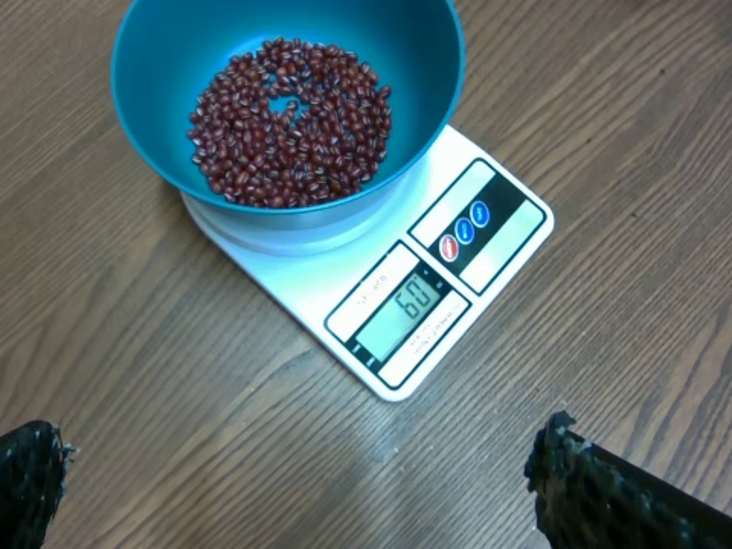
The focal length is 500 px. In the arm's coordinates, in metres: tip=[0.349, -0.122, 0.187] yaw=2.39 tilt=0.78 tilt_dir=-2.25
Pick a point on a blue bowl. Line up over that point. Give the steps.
Blue bowl: at (182, 37)
Going straight down, the gripper lands at: (327, 443)
Offset right in the image ≈ -0.078 m
Offset up in the image ≈ 0.216 m
Image right, in the arm's axes = (cos(yaw), sin(yaw)) = (cos(2.39), sin(2.39)) = (-0.731, 0.683)
Image up, in the arm's axes = (-sin(yaw), cos(yaw)) = (-0.683, -0.731)
Move = offset right × image right + offset up × image up = -0.078 × (-0.731, 0.683) + 0.216 × (-0.683, -0.731) = (-0.091, -0.211) m
Goal = tip + move = (0.349, -0.122) + (-0.091, -0.211) = (0.258, -0.333) m
Distance to move = √((-0.091)² + (-0.211)²) = 0.230 m
Lined up before the move (within 0.02 m)? 0.230 ≥ 0.02, so no
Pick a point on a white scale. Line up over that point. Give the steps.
White scale: at (388, 276)
Going straight down, the gripper lands at: (327, 443)
Offset right in the image ≈ 0.036 m
Offset up in the image ≈ 0.089 m
Image right, in the arm's axes = (cos(yaw), sin(yaw)) = (cos(2.39), sin(2.39)) = (-0.731, 0.683)
Image up, in the arm's axes = (-sin(yaw), cos(yaw)) = (-0.683, -0.731)
Move = offset right × image right + offset up × image up = 0.036 × (-0.731, 0.683) + 0.089 × (-0.683, -0.731) = (-0.087, -0.040) m
Goal = tip + move = (0.349, -0.122) + (-0.087, -0.040) = (0.262, -0.162) m
Distance to move = √((-0.087)² + (-0.040)²) = 0.096 m
Lined up before the move (within 0.02 m)? 0.096 ≥ 0.02, so no
